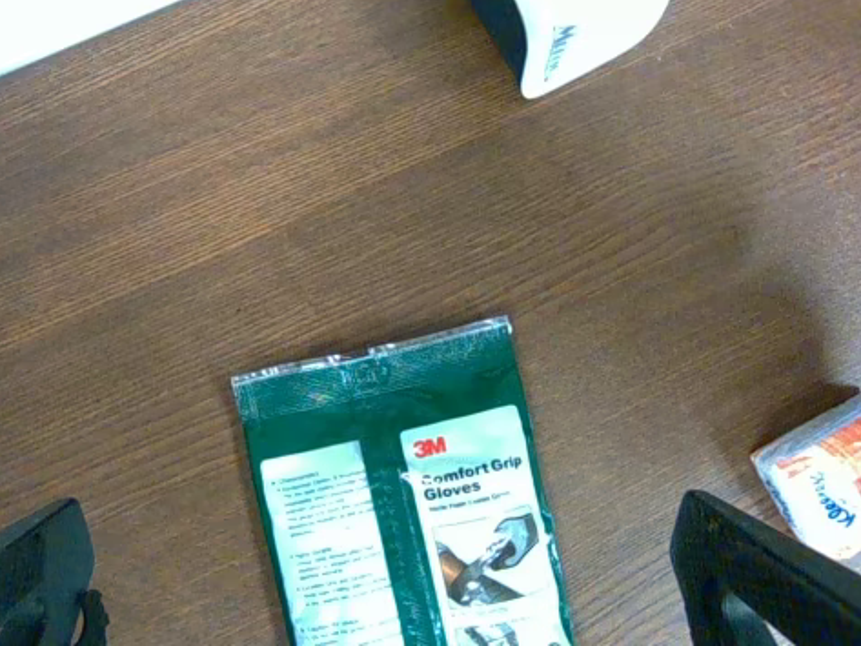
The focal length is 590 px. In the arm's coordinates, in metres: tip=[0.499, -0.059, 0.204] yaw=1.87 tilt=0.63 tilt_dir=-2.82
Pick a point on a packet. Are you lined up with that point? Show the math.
Packet: pixel (406, 515)
Spot straight below the gripper: (391, 458)
Error right in the picture ≈ 0.008 m
Error up in the picture ≈ -0.026 m
Picture right, in the arm's axes = (cos(yaw), sin(yaw)) = (cos(1.87), sin(1.87)) = (-0.295, 0.956)
Picture up, in the arm's axes = (-sin(yaw), cos(yaw)) = (-0.956, -0.295)
Move = error right × picture right + error up × picture up = 0.008 × (-0.295, 0.956) + (-0.026) × (-0.956, -0.295) = (0.022, 0.015) m
Target = tip + move = (0.499, -0.059) + (0.022, 0.015) = (0.521, -0.044) m
Length of the move = √(0.022² + 0.015²) = 0.027 m
Lined up (within 0.02 m)? 0.027 ≥ 0.02, so no
